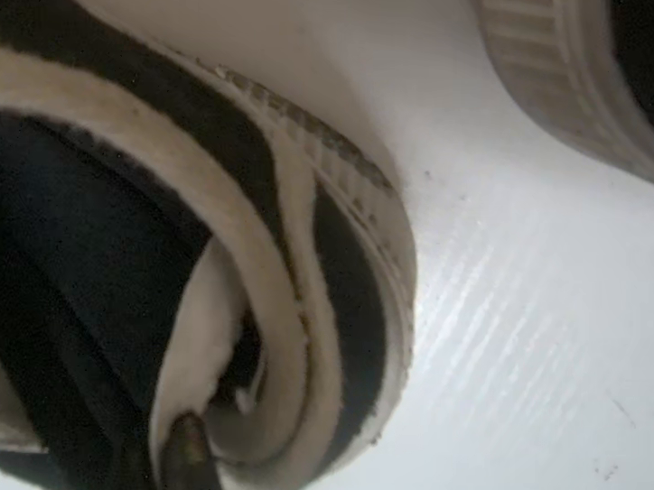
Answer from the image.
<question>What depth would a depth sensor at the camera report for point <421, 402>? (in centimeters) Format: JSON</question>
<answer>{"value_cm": 19.4}</answer>
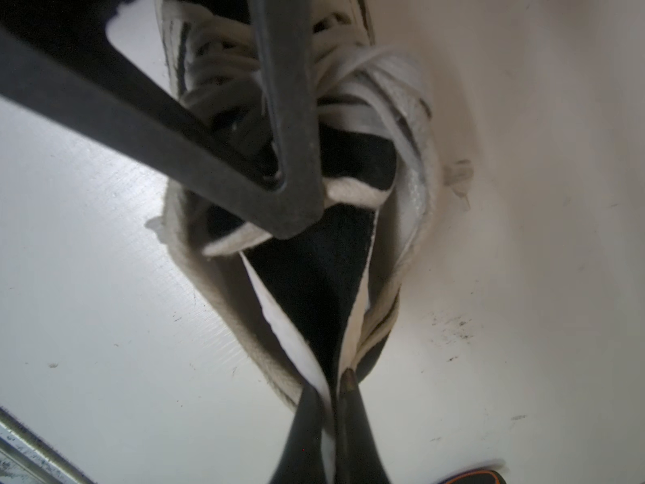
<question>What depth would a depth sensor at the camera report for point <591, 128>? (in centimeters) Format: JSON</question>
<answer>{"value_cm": 18.4}</answer>
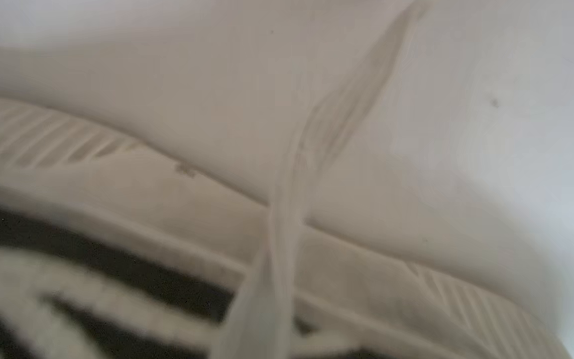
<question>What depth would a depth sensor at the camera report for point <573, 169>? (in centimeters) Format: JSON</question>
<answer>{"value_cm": 10.0}</answer>
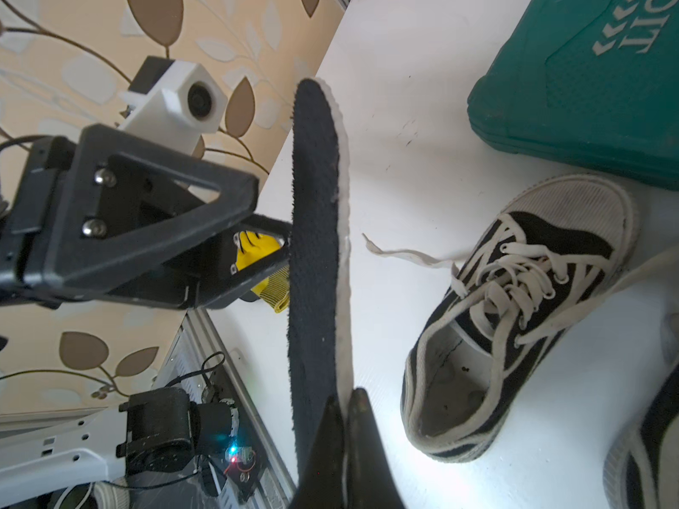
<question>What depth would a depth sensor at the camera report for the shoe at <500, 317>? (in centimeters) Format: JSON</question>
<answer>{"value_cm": 18.9}</answer>
